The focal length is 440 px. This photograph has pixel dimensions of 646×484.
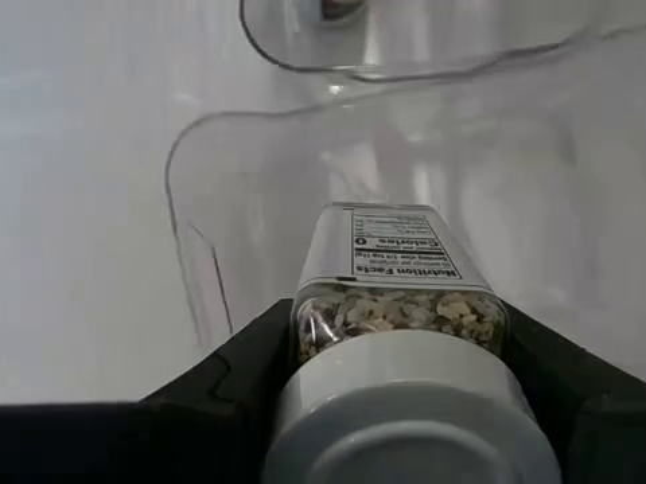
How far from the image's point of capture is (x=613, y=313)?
306 mm

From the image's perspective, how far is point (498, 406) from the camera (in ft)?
0.193

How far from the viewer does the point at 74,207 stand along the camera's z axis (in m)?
0.321

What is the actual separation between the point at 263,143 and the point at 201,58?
7.4 cm

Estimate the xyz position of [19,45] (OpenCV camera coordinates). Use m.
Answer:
(-0.213, -0.139, 0.318)

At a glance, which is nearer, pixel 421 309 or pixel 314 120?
pixel 421 309

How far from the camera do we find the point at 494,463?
6.1 cm

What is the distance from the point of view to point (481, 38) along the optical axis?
302 millimetres

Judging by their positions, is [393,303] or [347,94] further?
[347,94]

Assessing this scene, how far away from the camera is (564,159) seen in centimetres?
30.3

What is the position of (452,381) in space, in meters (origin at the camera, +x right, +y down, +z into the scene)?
(0.018, 0.019, 0.060)

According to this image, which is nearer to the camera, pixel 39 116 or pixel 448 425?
pixel 448 425

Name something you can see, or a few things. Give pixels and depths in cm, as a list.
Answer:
- white lid (408, 401): 6.0 cm

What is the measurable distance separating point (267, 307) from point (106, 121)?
17.4 centimetres

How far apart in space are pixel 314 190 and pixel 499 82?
15.2cm

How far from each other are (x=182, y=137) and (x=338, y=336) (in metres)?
0.276

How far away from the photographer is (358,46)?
30.6 centimetres

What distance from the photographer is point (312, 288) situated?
0.275ft
